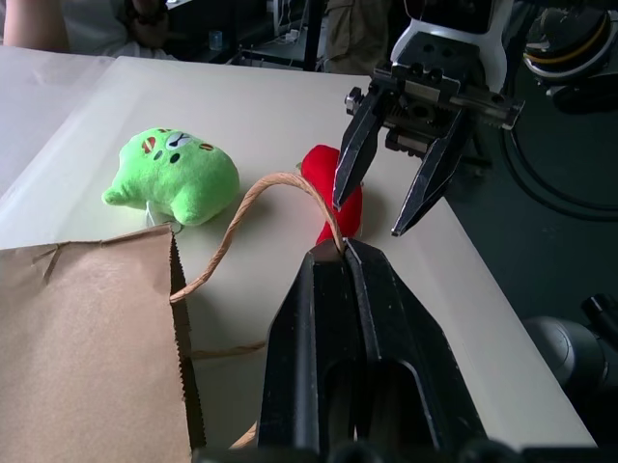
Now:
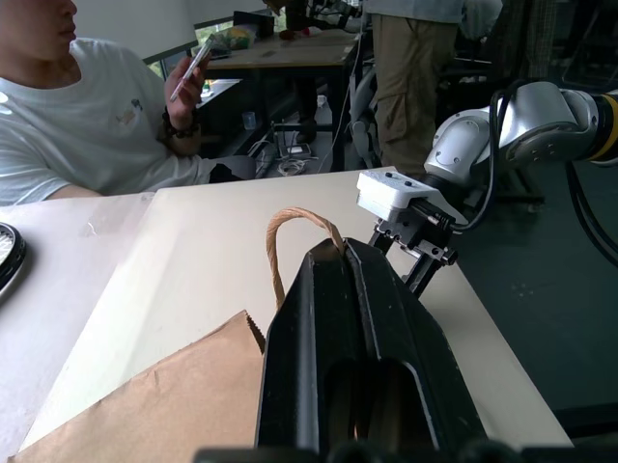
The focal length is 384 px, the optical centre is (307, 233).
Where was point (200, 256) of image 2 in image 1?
[162, 118]
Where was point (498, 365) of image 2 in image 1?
[445, 231]
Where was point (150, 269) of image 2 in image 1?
[107, 122]
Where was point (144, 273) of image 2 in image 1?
[100, 124]
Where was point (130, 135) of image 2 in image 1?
[86, 3]
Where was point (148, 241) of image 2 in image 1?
[105, 99]
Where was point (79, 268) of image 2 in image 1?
[25, 111]
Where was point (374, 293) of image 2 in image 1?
on the gripper
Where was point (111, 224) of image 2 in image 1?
[63, 79]
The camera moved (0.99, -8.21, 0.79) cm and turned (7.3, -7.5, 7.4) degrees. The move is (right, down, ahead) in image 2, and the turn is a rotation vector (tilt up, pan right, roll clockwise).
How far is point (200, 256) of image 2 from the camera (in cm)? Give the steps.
Same point in image 1: (162, 118)
Lens distortion: small
With the camera's turn undone = (162, 118) rotated by (-7.3, 7.5, -7.4) degrees = (210, 188)
Parallax in y = 188 - 256 = -68 px
Pixels from centre = 188 - 233 = -45 px
Depth = (focal length * move down - pixels from centre * move ahead) / parallax = (384 * (-8.21) - (-45) * 0.79) / (-68) = (-3152.64 - (-35.55)) / (-68) = -3117.09 / (-68) = 45.8 cm
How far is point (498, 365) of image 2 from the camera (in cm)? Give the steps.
Same point in image 1: (445, 231)
Lens distortion: small
With the camera's turn undone = (445, 231) rotated by (-7.3, 7.5, -7.4) degrees = (507, 259)
Parallax in y = 259 - 365 = -106 px
Pixels from centre = 259 - 233 = 26 px
Depth = (focal length * move down - pixels from centre * move ahead) / parallax = (384 * (-8.21) - 26 * 0.79) / (-106) = (-3152.64 - 20.54) / (-106) = -3173.18 / (-106) = 29.9 cm
